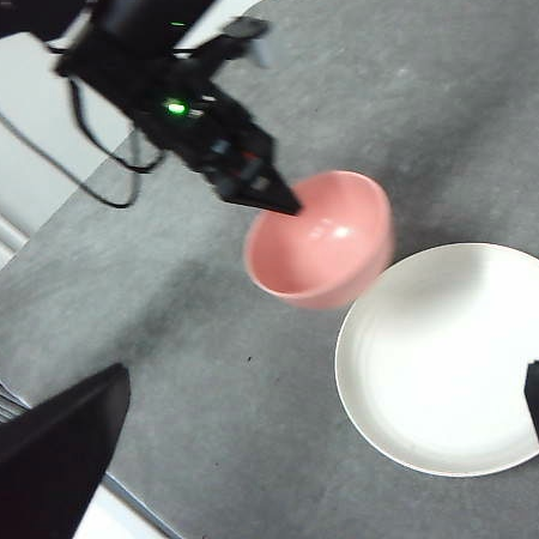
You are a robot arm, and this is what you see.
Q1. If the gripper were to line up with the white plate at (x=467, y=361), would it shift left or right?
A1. Right.

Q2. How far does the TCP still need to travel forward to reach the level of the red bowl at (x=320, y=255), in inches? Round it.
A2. The red bowl at (x=320, y=255): 14 in.

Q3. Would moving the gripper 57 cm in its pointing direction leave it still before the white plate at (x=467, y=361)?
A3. No.

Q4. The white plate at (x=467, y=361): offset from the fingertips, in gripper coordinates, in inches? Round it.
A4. Go 4 in right, 7 in down and 11 in forward.

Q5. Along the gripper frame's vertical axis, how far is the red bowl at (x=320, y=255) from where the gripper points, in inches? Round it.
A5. The up/down move of the end effector in its own frame that lines it up with the red bowl at (x=320, y=255) is 4 in down.

